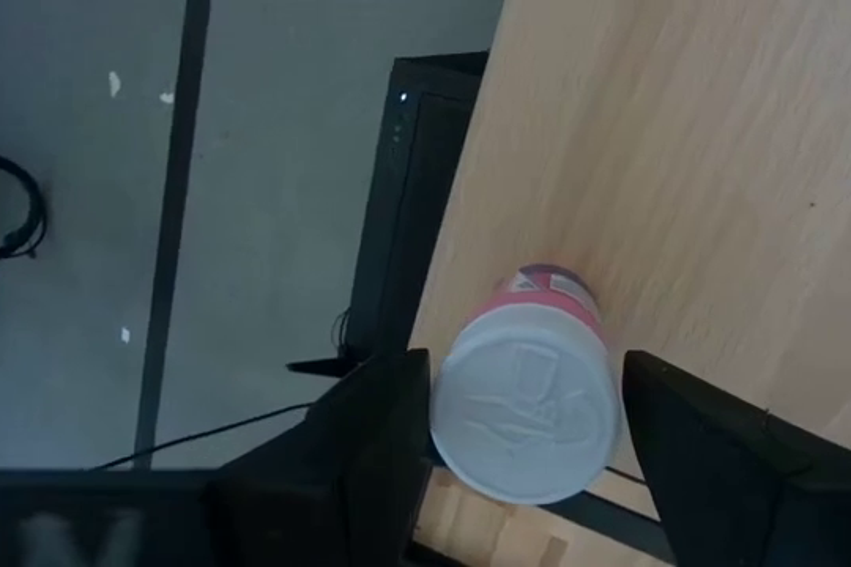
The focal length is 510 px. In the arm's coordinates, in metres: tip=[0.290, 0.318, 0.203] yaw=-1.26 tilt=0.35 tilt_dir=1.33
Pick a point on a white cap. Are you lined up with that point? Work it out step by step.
White cap: pixel (525, 413)
Going straight down, the gripper lands at: (537, 377)
Error right in the picture ≈ 0.000 m
Error up in the picture ≈ -0.003 m
Picture right, in the arm's axes = (cos(yaw), sin(yaw)) = (cos(-1.26), sin(-1.26)) = (0.306, -0.952)
Picture up, in the arm's axes = (-sin(yaw), cos(yaw)) = (0.952, 0.306)
Move = error right × picture right + error up × picture up = 0.000 × (0.306, -0.952) + (-0.003) × (0.952, 0.306) = (-0.003, -0.001) m
New position = tip + move = (0.290, 0.318) + (-0.003, -0.001) = (0.287, 0.317) m
Distance to move = √((-0.003)² + (-0.001)²) = 0.003 m
Lined up (within 0.02 m)? 0.003 < 0.02, so yes
